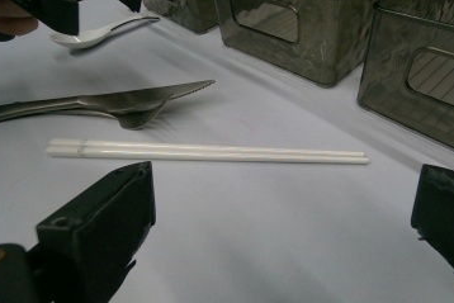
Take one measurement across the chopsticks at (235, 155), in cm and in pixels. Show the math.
Actual size ≈ 25.5 cm
Endpoints: (47, 147), (368, 161)
Size in pixels = √((368 - 47)² + (161 - 147)²) = 321 px
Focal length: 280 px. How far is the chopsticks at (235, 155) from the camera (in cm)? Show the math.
Depth = focal length · actual size / size in pixels = 280 · 25.5 / 321 = 22.2 cm
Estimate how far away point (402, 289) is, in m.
0.133
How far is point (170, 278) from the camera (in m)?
0.150
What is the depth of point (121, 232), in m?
0.072
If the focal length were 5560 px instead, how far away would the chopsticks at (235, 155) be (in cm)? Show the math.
Depth = focal length · actual size / size in pixels = 5560 · 25.5 / 321 = 441.7 cm
